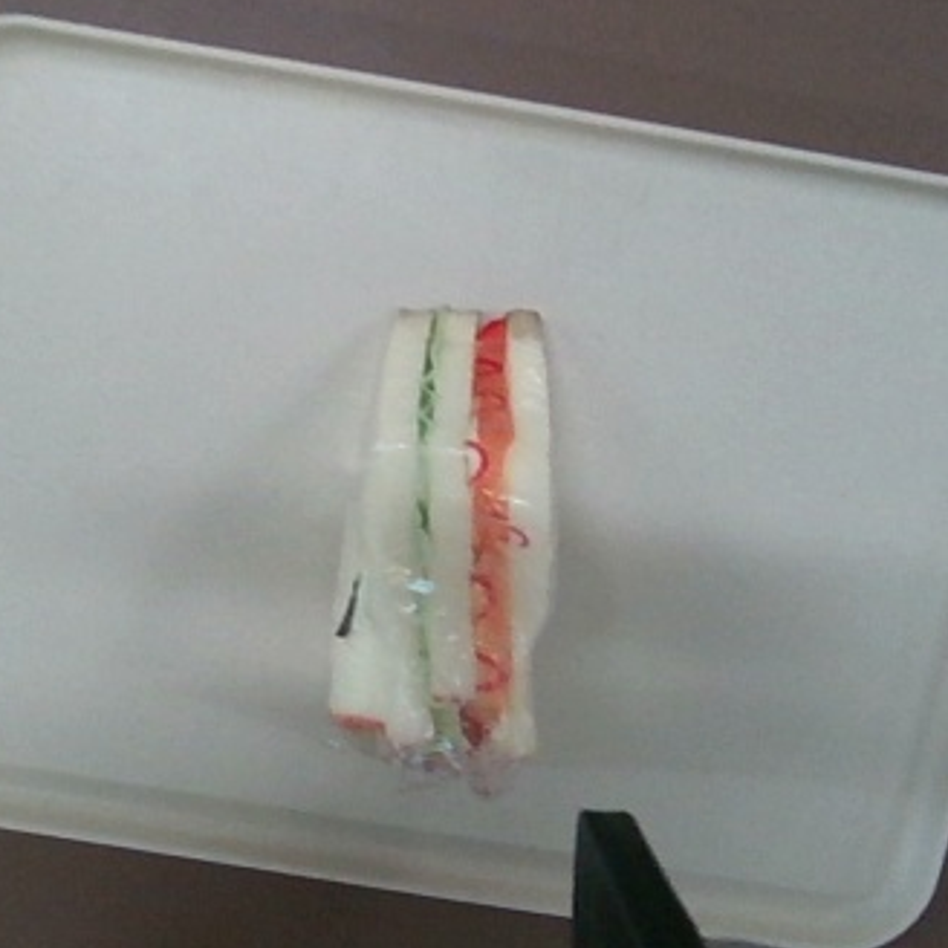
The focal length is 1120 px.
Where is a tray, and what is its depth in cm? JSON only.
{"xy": [166, 241], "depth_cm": 35.9}
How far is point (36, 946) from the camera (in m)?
0.403
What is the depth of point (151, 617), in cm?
38.1
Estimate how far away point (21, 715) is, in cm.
38.8
